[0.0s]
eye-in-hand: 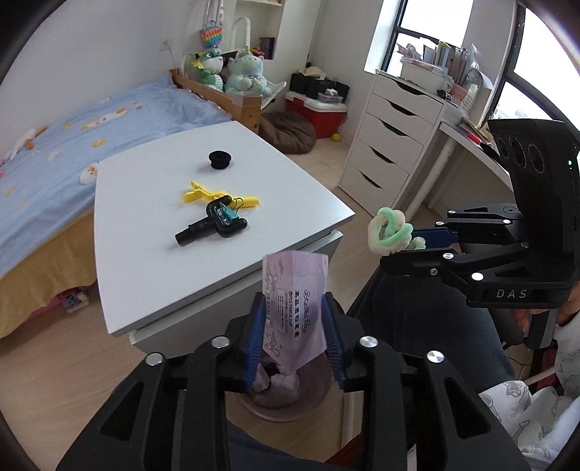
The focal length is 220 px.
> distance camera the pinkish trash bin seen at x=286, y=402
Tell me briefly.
About 48.9 cm from the camera.
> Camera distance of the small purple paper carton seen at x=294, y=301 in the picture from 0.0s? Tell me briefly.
The depth is 11.2 cm.
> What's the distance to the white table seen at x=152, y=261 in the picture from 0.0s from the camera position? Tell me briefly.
Approximately 21.1 cm.
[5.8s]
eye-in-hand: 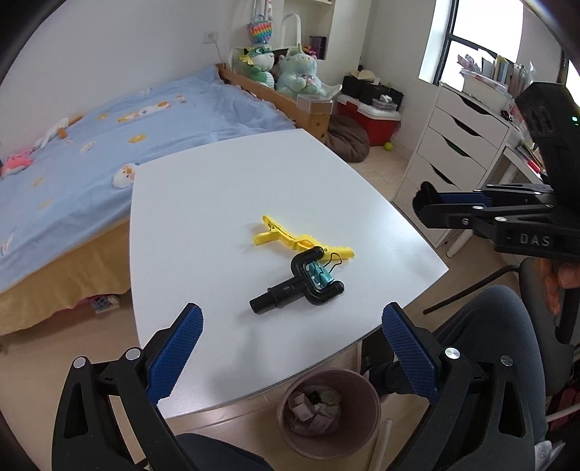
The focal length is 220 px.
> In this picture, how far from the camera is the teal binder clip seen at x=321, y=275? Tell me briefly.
The camera is 20.0 cm from the teal binder clip seen at x=321, y=275.
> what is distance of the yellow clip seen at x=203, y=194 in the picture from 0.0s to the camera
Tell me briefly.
That's 27.8 cm.
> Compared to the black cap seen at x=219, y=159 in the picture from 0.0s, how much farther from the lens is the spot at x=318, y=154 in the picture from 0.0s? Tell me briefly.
My estimate is 110.6 cm.
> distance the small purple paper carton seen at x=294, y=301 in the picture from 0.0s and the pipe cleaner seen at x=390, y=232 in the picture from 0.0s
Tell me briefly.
It comes to 8.7 cm.
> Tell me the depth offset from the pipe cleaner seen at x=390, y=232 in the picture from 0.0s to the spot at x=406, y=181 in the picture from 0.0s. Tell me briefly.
My estimate is 71.8 cm.
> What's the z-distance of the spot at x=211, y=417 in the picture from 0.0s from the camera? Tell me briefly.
Roughly 4.4 cm.
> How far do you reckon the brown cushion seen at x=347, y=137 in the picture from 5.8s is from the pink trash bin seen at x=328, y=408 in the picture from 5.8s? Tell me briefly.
My estimate is 142.8 cm.
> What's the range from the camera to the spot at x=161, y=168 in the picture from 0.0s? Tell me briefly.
It's 31.7 cm away.
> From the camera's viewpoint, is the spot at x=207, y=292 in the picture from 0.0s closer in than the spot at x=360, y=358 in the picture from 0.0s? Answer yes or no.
No.
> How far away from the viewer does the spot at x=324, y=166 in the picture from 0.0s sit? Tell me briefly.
The depth is 134.2 cm.
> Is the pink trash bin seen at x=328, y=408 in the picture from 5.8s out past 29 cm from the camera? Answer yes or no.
Yes.
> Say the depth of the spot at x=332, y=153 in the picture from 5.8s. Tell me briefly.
It's 37.4 cm away.
